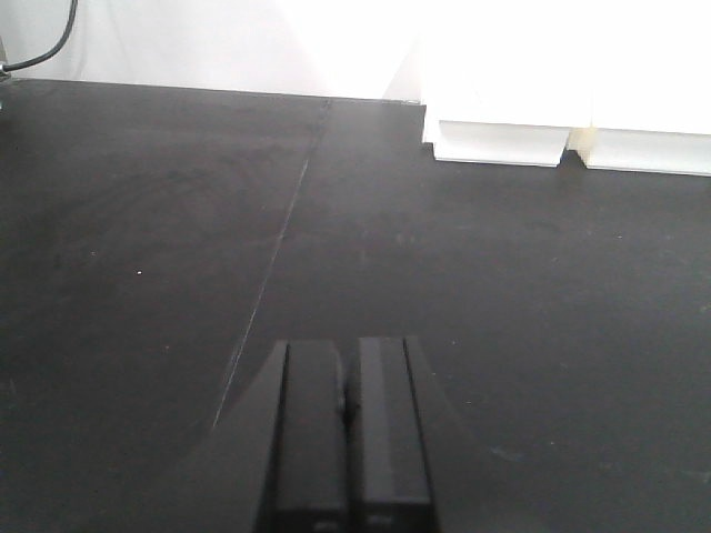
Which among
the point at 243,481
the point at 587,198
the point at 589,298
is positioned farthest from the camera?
the point at 587,198

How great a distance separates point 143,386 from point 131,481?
6.0 centimetres

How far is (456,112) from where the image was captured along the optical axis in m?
0.544

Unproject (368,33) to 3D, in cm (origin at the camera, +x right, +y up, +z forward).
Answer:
(3.2, 27.7, 73.2)

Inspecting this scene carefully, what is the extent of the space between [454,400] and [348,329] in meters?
0.083

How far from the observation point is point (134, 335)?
1.144 feet

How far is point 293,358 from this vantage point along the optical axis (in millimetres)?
104

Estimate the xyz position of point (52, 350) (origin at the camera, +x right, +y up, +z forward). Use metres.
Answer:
(-0.177, -0.066, 0.336)

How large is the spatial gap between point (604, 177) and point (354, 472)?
0.571 meters

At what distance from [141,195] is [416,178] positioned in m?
0.264

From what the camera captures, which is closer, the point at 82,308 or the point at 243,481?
the point at 243,481

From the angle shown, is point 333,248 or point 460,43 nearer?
point 333,248

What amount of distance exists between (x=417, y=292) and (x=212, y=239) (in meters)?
0.173

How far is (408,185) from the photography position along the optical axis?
1.770 feet

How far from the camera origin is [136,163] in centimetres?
56.8

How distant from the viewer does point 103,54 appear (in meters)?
0.781

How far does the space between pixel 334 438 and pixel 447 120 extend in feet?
1.641

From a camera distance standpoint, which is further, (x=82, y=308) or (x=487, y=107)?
(x=487, y=107)

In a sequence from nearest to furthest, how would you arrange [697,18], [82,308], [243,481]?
[243,481]
[82,308]
[697,18]

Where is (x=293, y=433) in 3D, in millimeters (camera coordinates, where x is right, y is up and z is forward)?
(-8, -30, 85)

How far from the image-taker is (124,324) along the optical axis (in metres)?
0.357

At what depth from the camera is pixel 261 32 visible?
2.441 ft

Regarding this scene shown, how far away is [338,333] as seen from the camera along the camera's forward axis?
35.5 cm
